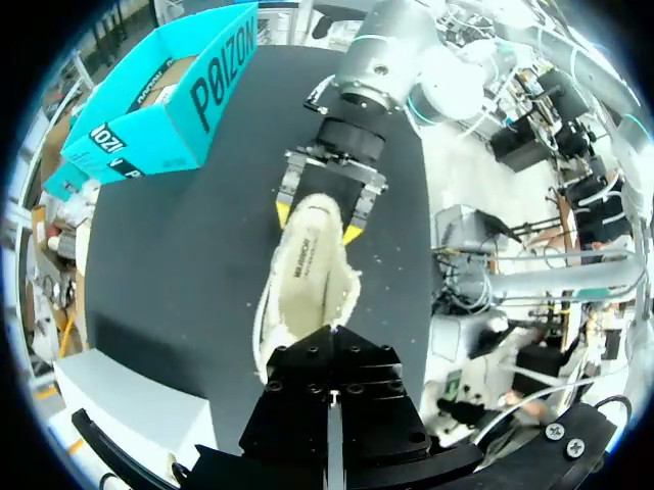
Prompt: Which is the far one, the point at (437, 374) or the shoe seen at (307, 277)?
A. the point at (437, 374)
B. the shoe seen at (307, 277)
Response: A. the point at (437, 374)

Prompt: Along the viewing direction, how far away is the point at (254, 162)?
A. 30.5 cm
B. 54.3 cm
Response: A. 30.5 cm

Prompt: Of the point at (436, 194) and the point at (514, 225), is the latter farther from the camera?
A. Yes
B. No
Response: A. Yes

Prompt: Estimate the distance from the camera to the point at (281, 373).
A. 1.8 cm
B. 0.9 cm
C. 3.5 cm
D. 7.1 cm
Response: D. 7.1 cm

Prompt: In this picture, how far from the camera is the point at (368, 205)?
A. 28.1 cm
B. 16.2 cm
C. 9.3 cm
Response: A. 28.1 cm

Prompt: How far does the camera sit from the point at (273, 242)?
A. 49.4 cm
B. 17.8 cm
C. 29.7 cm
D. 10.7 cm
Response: C. 29.7 cm

